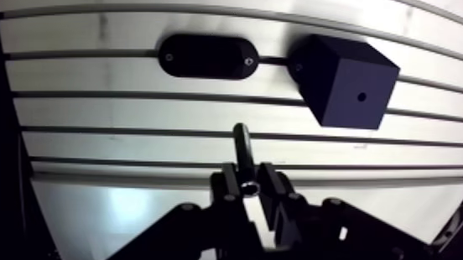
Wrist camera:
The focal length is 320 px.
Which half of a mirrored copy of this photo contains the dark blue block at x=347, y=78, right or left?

Left.

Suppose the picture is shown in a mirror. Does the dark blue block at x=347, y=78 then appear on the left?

Yes.

